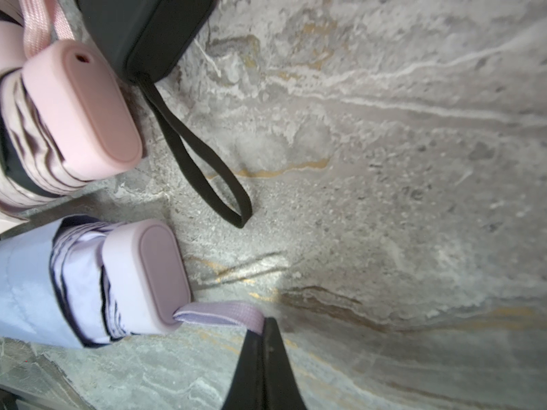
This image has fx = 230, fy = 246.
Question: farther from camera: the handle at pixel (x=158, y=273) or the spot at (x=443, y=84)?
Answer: handle at pixel (x=158, y=273)

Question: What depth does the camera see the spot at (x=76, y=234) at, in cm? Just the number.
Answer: 11.3

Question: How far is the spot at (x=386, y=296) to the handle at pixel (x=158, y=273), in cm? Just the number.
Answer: 10.0

